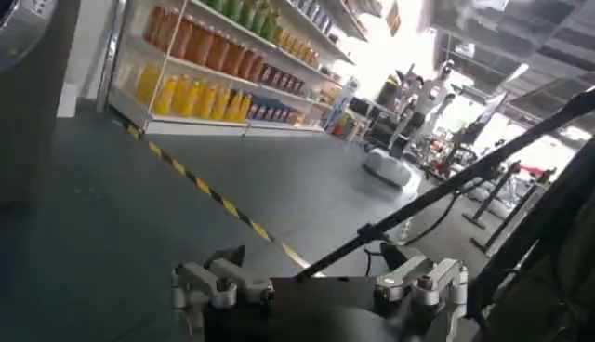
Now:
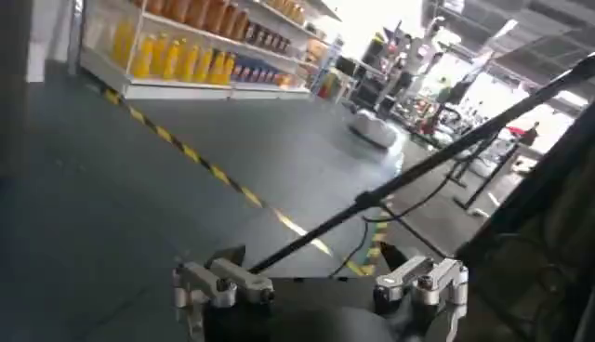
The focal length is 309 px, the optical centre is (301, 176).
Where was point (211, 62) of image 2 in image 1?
[228, 101]
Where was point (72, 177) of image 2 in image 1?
[88, 205]
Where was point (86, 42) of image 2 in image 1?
[115, 82]
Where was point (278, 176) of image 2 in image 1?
[288, 211]
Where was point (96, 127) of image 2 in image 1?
[115, 159]
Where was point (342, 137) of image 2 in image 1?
[355, 174]
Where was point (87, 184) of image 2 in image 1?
[101, 212]
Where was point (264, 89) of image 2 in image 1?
[279, 127]
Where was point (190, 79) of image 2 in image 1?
[207, 117]
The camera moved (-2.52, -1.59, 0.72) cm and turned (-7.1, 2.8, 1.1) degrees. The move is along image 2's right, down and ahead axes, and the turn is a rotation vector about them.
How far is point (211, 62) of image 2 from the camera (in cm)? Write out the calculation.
In image 1: (228, 101)
Lens distortion: small
With the camera's turn undone = (228, 101) rotated by (7.1, -2.8, -1.1) degrees = (207, 59)
Parallax in x = 207 - 211 = -4 px, too small to triangulate
Depth ≈ 228.1 cm
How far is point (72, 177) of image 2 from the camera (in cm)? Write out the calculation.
In image 1: (88, 205)
Lens distortion: small
With the camera's turn undone = (88, 205) rotated by (7.1, -2.8, -1.1) degrees = (66, 171)
Parallax in x = 66 - 72 = -6 px, too small to triangulate
Depth ≈ 99.1 cm
